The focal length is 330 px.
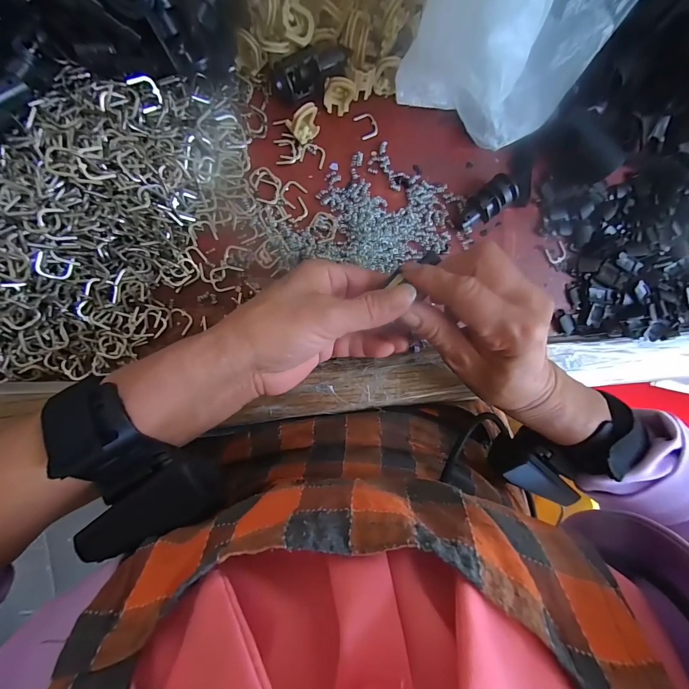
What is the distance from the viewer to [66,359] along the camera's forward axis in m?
0.24

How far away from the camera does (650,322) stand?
304 millimetres

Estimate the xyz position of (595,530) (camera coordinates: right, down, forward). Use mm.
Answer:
(150, 111, 199)

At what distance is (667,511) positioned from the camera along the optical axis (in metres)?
0.21

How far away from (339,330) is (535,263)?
9.10 inches

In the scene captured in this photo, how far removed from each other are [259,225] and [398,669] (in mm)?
265

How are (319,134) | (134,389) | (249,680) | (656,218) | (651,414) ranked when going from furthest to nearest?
(656,218)
(319,134)
(651,414)
(134,389)
(249,680)

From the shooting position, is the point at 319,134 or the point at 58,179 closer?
the point at 58,179

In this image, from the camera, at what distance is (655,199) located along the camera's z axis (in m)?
0.31

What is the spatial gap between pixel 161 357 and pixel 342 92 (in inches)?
9.66

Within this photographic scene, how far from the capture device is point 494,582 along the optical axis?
0.11 meters

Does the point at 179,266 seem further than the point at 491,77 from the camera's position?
Yes

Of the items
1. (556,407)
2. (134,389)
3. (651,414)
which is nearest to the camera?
(134,389)

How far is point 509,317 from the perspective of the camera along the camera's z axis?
167 millimetres

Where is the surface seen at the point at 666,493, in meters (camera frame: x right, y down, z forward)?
(0.200, 0.093, 0.207)

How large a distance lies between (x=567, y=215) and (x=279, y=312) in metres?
0.29

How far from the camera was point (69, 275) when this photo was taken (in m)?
0.22

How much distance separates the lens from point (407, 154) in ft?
0.92

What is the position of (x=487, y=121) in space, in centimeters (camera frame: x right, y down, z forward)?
(8.1, -12.7, 18.9)

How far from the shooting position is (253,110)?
259mm

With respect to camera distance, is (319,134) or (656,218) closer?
(319,134)

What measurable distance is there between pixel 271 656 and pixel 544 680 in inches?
3.35
